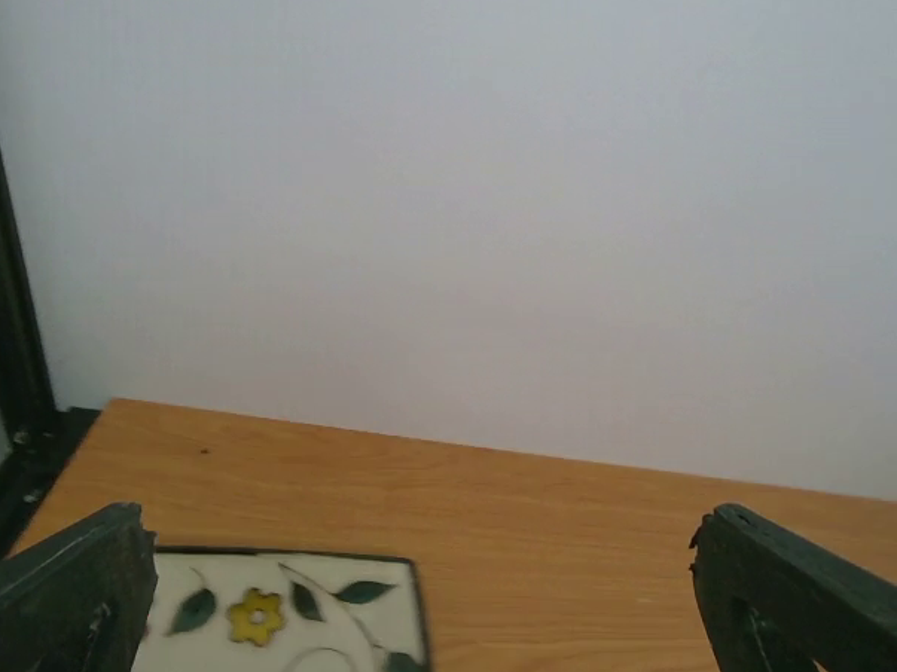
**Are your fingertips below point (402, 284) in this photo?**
yep

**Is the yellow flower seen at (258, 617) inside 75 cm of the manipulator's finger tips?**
yep

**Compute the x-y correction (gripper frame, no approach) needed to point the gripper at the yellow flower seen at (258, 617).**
9.8 cm left / 23.0 cm down

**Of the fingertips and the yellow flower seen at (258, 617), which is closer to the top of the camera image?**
the fingertips

